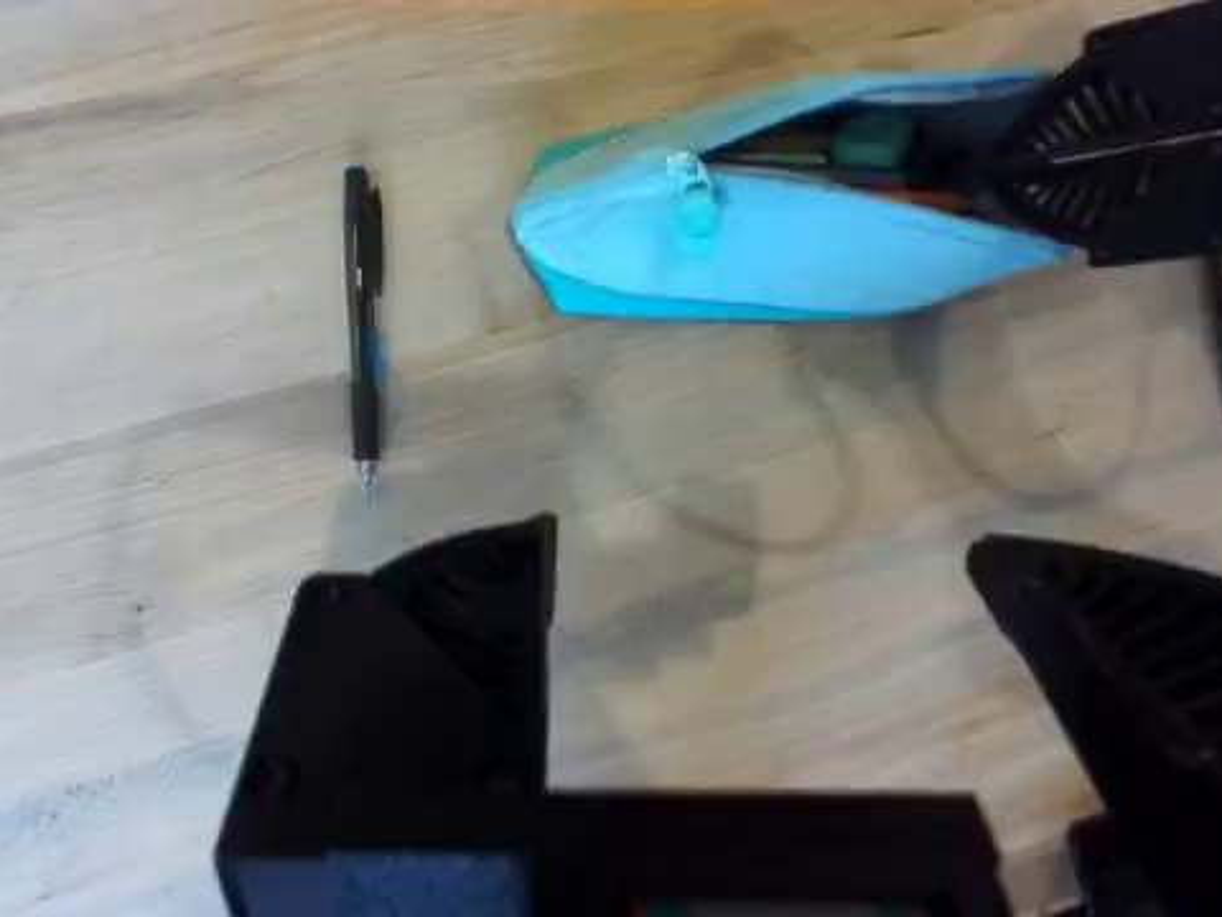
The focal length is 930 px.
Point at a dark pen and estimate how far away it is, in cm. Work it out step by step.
Location: (365, 207)
Edges: (364, 166), (364, 487)
Size in the image = 487 − 166 = 321 px
Physical size ≈ 14.0 cm
Distance from the camera = focal length × physical size ÷ size in the image = 930 × 14.0 ÷ 321 = 40.6 cm
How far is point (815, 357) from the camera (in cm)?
45.3
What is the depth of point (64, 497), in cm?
39.0
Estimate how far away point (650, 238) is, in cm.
37.2
